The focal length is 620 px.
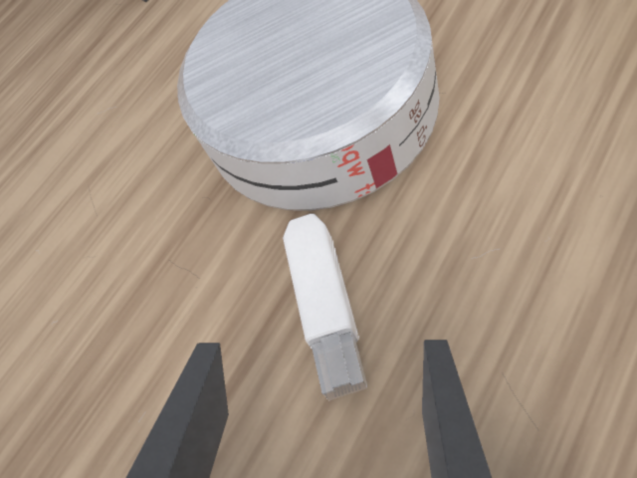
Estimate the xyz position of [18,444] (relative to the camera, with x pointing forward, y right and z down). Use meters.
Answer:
(0.193, -0.091, 0.062)

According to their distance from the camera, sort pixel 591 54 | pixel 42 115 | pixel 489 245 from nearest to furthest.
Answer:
1. pixel 489 245
2. pixel 591 54
3. pixel 42 115

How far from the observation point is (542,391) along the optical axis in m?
0.159

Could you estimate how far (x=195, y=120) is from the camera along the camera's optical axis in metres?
0.194

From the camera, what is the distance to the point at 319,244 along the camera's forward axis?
185 millimetres

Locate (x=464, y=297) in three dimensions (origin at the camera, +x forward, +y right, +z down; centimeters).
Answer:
(17.8, 4.3, 1.7)

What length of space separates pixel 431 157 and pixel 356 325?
2.50 inches

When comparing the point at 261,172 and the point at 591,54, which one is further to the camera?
the point at 591,54

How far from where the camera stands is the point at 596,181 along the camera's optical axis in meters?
0.185

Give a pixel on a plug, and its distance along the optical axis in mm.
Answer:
(323, 307), 174 mm

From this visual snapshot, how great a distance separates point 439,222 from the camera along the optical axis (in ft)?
0.632

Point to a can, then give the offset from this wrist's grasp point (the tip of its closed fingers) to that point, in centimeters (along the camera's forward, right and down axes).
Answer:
[311,97], offset (4.0, -0.3, -7.5)

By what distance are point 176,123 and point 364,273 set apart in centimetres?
10.4

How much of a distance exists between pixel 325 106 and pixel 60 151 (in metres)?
0.128

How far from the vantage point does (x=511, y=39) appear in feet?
0.730

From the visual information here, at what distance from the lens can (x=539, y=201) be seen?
18.7 centimetres

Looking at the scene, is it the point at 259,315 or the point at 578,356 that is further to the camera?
the point at 259,315

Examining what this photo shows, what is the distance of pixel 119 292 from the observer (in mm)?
212

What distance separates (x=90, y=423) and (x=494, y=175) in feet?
0.480
